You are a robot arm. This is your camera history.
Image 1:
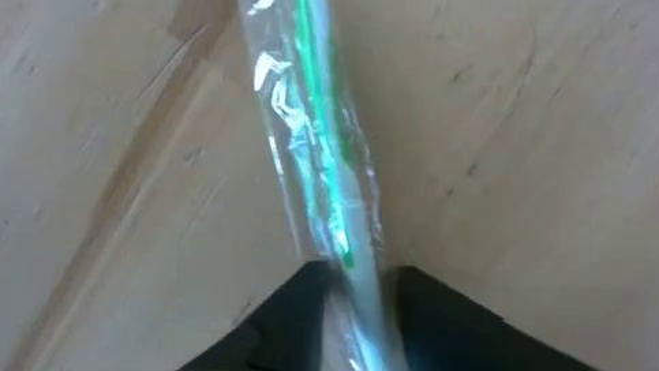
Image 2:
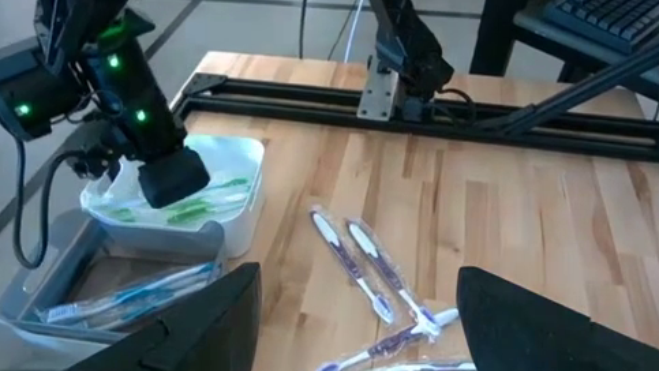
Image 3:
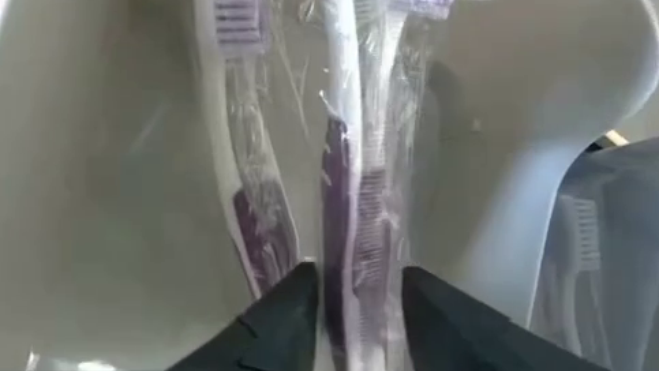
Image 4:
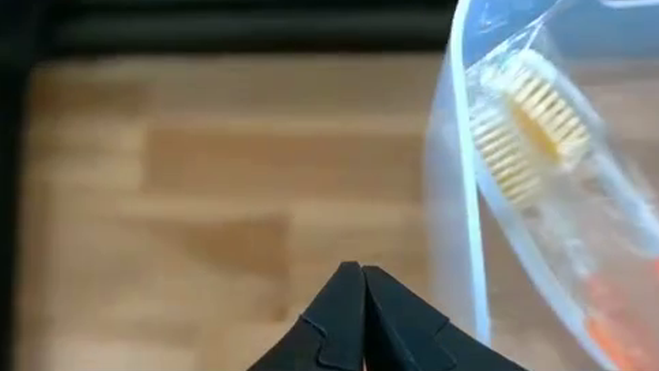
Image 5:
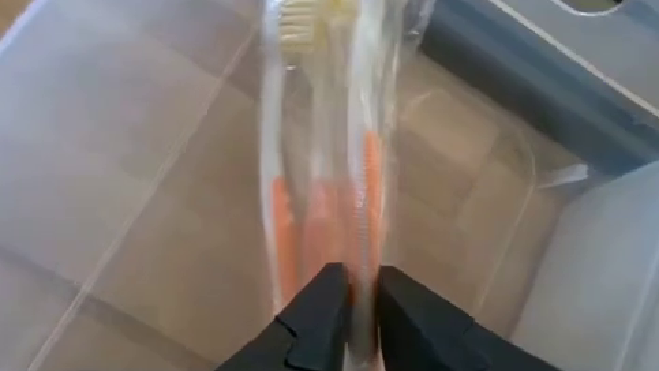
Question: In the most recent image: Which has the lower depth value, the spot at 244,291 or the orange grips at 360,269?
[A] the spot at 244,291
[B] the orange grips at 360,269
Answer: [B]

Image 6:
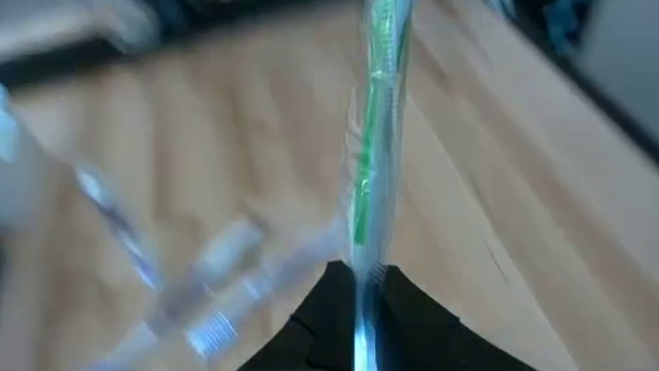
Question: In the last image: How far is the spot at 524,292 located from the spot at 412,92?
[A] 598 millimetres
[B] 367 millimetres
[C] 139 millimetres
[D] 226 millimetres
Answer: [D]

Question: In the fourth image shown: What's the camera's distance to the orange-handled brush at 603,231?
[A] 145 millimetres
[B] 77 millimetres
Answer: [A]

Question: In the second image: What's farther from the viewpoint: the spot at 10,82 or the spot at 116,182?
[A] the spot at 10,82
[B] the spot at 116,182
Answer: [B]

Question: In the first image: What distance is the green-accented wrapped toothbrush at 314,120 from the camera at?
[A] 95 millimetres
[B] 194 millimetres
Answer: [A]

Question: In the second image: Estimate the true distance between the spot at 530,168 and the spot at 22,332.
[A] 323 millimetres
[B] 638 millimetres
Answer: [B]

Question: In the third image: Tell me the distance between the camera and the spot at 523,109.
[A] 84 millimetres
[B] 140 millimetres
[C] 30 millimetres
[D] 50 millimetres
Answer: [B]

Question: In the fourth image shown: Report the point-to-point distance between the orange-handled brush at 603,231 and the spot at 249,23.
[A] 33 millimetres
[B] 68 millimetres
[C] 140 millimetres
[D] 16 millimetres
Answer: [C]

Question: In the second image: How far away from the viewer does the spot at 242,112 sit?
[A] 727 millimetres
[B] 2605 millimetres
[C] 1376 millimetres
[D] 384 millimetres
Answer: [A]

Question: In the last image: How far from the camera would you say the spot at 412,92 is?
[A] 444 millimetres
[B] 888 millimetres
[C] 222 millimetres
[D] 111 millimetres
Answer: [A]

